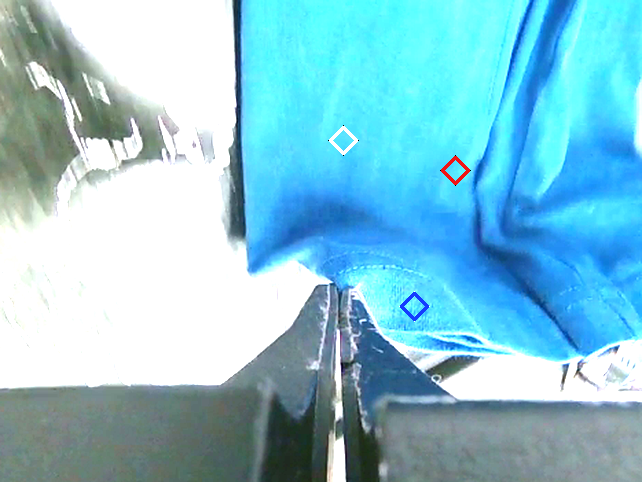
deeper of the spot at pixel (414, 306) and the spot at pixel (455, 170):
spot at pixel (455, 170)
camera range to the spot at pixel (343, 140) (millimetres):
198
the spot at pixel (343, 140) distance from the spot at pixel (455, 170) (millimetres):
60
